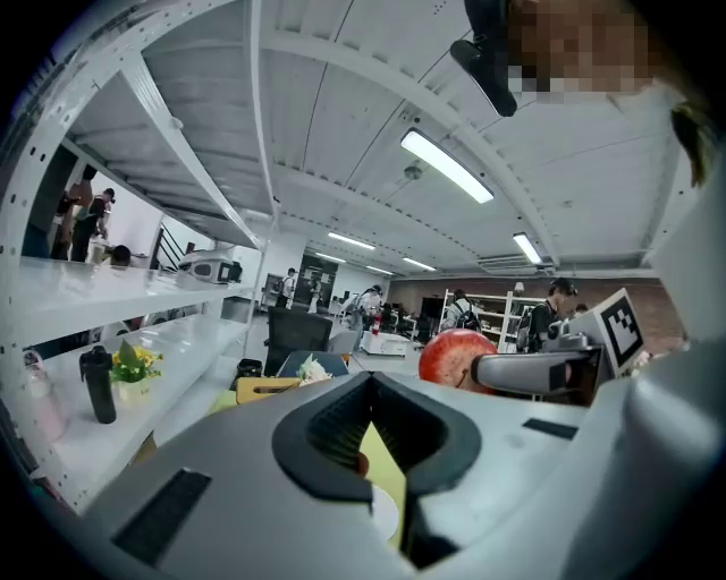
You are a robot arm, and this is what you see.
<question>How much is the distance from the surface at column 487, row 276 to the surface at column 506, row 185?</question>
<answer>11.6 ft</answer>
<question>What distance separates the surface at column 487, row 276 from the camera?</question>
<answer>14.0 ft</answer>
<question>Are the camera and the surface at column 280, row 366 separated by more than 2 ft?</question>
<answer>yes</answer>
<question>In this picture, how far from the camera is the surface at column 403, row 198?</question>
<answer>8.6 ft</answer>
<question>Report the depth value at the surface at column 293, row 192.</question>
<answer>9.6 ft</answer>
